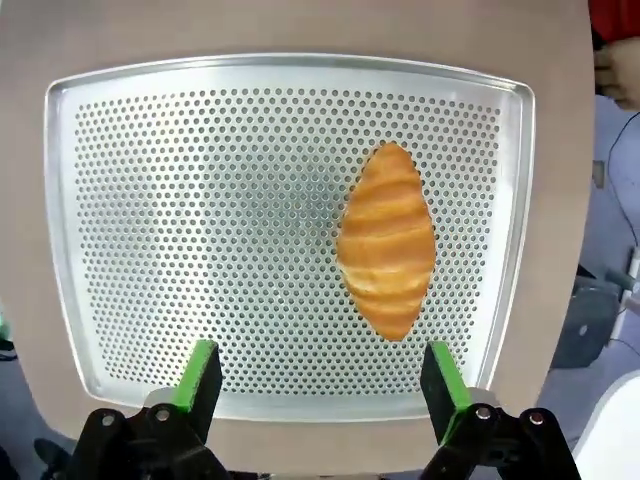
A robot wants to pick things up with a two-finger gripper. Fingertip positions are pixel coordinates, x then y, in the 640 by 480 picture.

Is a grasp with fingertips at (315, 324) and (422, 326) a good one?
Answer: No

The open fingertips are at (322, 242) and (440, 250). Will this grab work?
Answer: Yes

